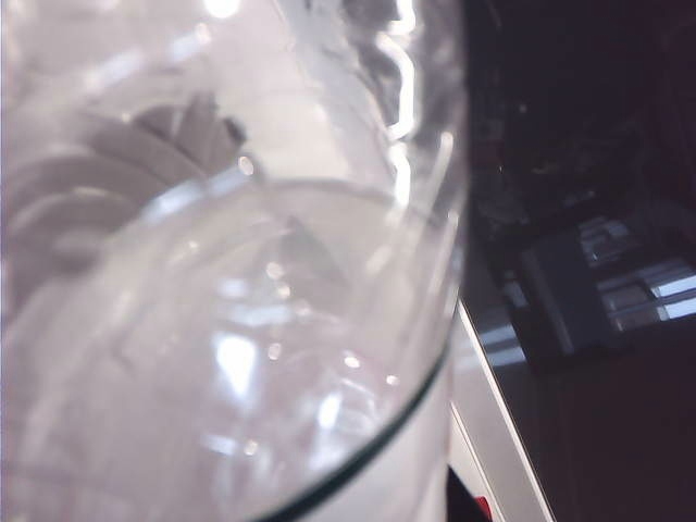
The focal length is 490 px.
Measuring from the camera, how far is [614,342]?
52.5cm

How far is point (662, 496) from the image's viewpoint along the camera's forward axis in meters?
0.56

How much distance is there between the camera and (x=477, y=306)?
55.1 cm

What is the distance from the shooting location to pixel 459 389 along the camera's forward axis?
0.56 metres

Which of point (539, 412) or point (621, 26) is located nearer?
point (621, 26)

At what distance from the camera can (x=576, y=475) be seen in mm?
584

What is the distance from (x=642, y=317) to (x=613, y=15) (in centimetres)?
29.2

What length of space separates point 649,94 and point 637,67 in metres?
0.03

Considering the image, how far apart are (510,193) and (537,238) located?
0.06 metres

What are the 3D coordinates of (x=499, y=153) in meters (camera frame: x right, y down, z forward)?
(0.146, -0.106, 0.496)

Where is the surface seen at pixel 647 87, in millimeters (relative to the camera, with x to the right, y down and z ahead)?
(265, -155, 448)

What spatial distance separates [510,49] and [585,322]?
0.944 ft

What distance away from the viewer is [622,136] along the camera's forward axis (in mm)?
465

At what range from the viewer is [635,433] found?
0.55 m

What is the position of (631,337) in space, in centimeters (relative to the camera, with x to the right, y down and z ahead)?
(28.9, 8.2, 51.9)

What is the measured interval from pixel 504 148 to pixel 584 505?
1.427 feet

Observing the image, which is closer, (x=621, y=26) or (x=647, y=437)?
(x=621, y=26)

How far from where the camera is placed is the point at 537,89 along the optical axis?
0.47m

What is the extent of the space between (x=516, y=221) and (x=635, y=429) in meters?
0.27

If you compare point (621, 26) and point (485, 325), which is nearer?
point (621, 26)

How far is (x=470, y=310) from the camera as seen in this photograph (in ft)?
1.82
